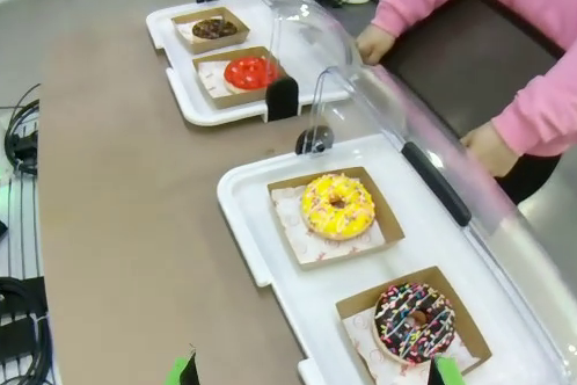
Input: To place the yellow donut at (336, 203) at the cardboard tray at (231, 101), which direction across the image would it travel, left or right?
Output: left
Input: In comparison with the brown cardboard box at (197, 46), is the sprinkled dark donut at (414, 317) positioned left or right in the photo?
Output: right
Input: Would you say the yellow donut at (336, 203) is narrower than 3.9cm?
Output: nope
